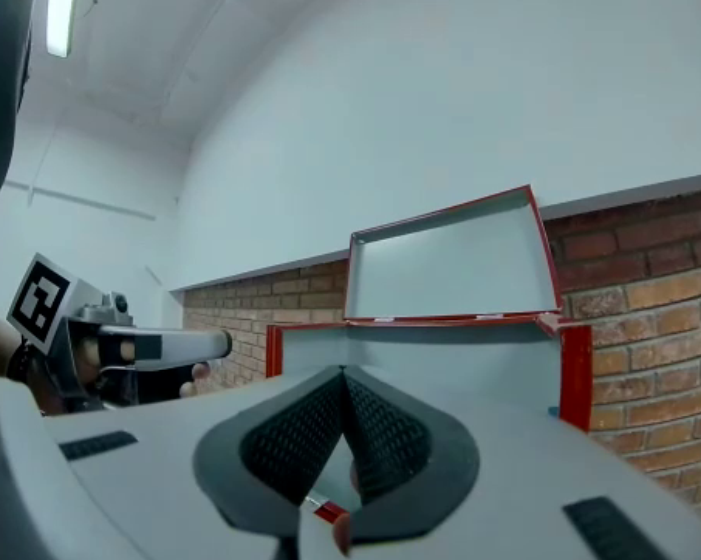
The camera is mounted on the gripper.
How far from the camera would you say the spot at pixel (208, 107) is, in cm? 166.6
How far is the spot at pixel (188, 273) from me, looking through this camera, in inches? 57.7
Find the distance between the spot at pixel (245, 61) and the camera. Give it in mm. 1260
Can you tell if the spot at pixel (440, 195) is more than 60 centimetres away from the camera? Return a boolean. false
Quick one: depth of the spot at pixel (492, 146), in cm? 34.3
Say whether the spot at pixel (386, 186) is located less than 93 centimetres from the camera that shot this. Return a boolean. true
